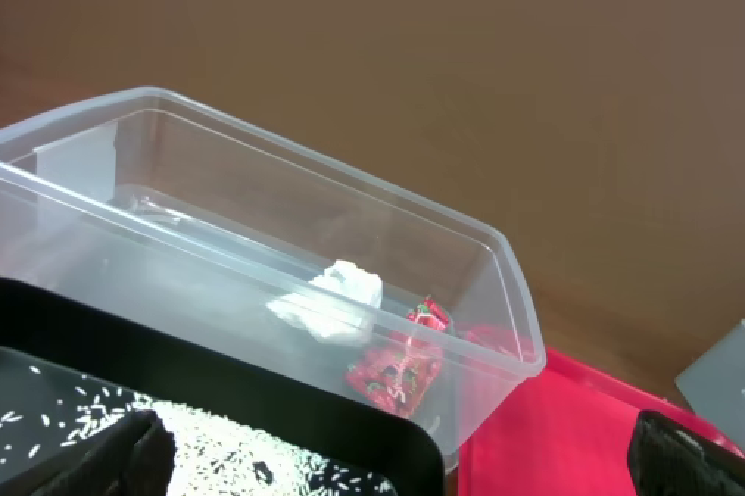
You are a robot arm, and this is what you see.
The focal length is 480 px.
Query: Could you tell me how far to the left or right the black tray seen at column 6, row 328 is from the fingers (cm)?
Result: left: 21.2 cm
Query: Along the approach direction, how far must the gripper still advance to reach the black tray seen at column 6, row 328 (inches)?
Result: 5.6 in
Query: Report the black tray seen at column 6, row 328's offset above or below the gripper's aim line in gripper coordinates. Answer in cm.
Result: down: 7.0 cm
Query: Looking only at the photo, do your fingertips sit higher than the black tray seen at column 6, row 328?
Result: no
